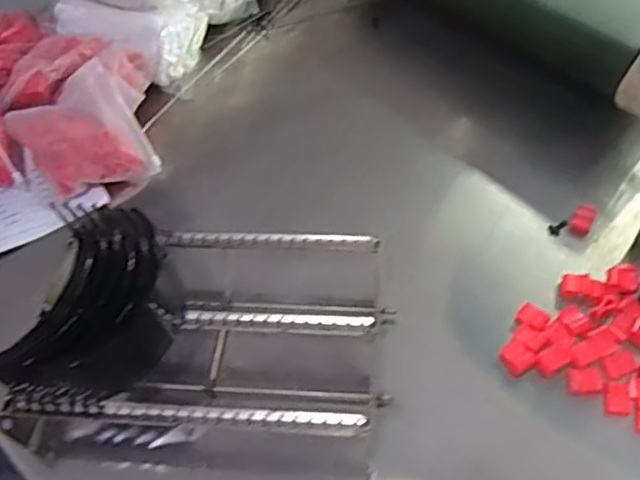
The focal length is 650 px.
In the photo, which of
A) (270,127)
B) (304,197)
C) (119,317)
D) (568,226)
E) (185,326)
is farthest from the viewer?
(270,127)

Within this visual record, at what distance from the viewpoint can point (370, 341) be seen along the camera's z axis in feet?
2.056

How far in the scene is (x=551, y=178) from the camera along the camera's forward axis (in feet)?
2.555

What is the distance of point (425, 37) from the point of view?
2.615 ft

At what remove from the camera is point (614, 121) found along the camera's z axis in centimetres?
73.1

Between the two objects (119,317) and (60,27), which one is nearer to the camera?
(119,317)

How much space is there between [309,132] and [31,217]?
1.087 ft

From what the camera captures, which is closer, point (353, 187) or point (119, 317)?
point (119, 317)

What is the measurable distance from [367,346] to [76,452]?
305 millimetres

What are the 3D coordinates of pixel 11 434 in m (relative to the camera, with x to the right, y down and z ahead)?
(-0.263, 0.166, 0.570)

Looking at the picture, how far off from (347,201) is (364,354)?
204mm

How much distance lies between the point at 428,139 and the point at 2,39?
559 millimetres

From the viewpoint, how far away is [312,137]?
79.3 centimetres

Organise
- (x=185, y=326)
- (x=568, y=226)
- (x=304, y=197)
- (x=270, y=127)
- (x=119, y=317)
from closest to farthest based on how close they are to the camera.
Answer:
(x=119, y=317) → (x=185, y=326) → (x=568, y=226) → (x=304, y=197) → (x=270, y=127)

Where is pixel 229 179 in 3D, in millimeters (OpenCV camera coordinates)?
(-108, -73, 782)

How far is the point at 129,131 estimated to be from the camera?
0.761 meters

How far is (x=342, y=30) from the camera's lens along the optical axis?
0.901m

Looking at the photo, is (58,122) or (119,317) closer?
(119,317)

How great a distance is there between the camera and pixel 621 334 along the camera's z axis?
0.589 m

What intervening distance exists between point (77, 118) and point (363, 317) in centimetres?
40.7

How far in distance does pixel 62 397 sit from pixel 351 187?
383 mm

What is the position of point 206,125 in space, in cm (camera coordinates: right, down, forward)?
(-14.7, -14.9, 84.4)

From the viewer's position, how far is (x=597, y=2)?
70.0 cm
